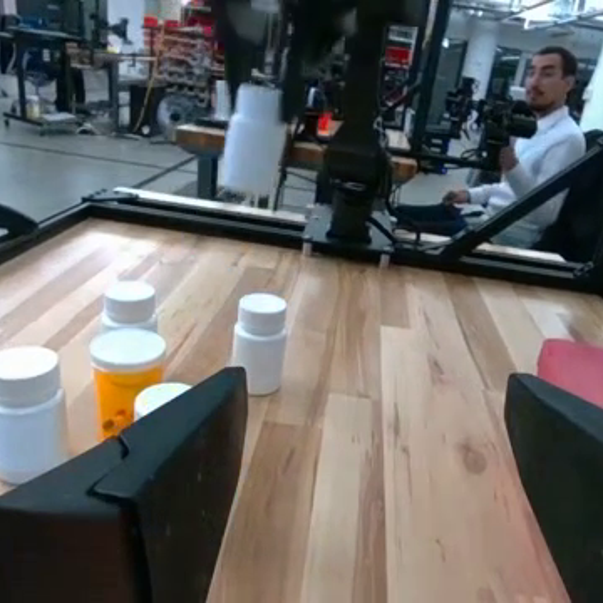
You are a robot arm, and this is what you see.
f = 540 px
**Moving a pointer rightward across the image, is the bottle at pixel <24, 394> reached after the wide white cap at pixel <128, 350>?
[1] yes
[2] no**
2

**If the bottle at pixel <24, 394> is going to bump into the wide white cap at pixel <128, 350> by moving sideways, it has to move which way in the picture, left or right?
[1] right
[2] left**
1

